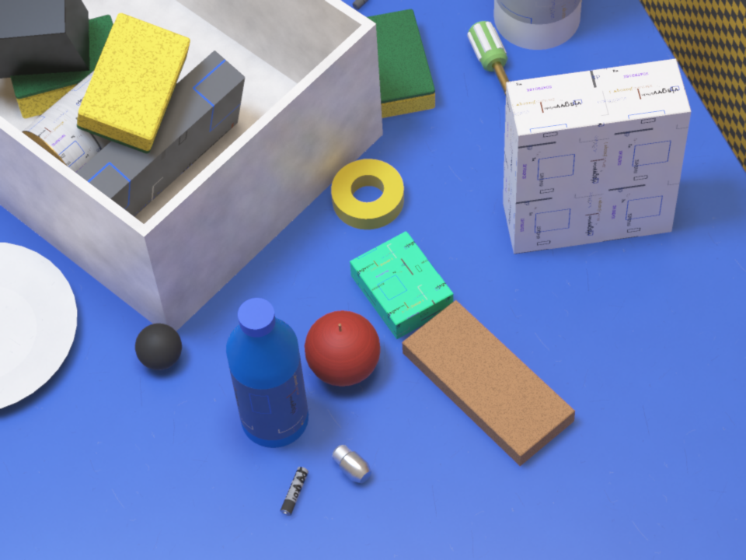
Input: Say the depth of the spot at pixel (101, 393). Answer in metres. A rough figure will do.
Output: The estimated depth of the spot at pixel (101, 393) from the camera is 1.8 m.
Input: How far does the camera sit from the box at (401, 285)? Answer in metres. A rough figure will do.
Output: Looking through the camera, the box at (401, 285) is about 1.8 m away.
Input: depth of the bottle at (267, 376)
Answer in metres. A rough figure will do.
Output: The range from the camera to the bottle at (267, 376) is 1.6 m.
